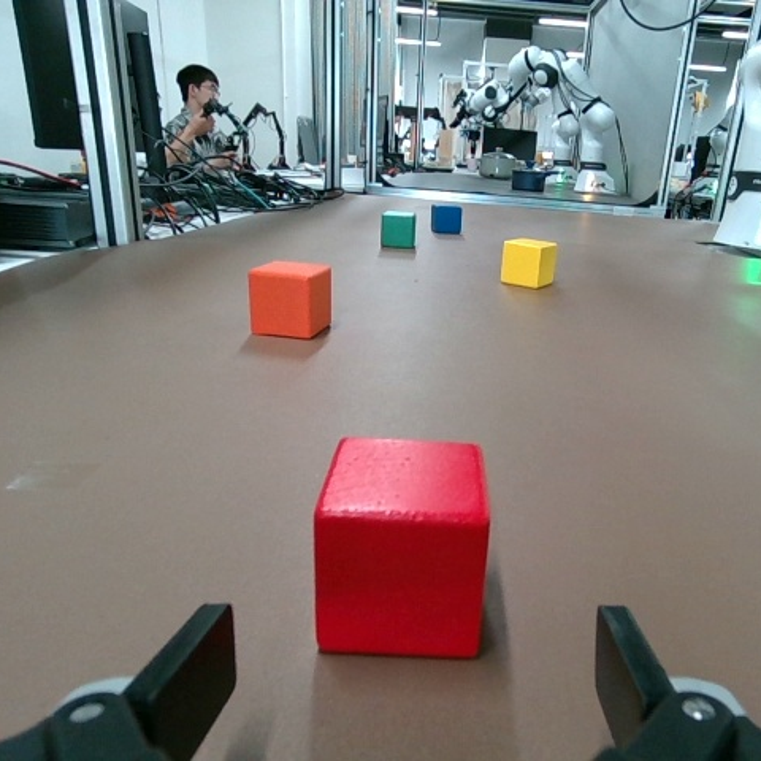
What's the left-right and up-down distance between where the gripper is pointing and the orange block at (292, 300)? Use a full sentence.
To line the gripper up with the orange block at (292, 300), it should move 11.2 cm left and 10.1 cm up.
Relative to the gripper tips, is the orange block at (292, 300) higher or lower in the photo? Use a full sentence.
In the photo, the orange block at (292, 300) appears higher than the gripper tips.
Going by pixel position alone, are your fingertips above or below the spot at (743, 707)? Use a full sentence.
The fingertips appear above the spot at (743, 707) in the picture.
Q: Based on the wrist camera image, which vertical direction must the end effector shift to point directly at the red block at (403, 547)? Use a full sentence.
In the wrist camera frame, the gripper points at the red block at (403, 547) by going up.
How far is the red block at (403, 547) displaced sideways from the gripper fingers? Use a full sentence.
Laterally, the red block at (403, 547) lies away from the gripper tips by 0.4 cm left.
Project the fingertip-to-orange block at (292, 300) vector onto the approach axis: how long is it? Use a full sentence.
For the fingertips to be even with the orange block at (292, 300), the arm must advance 30.7 cm.
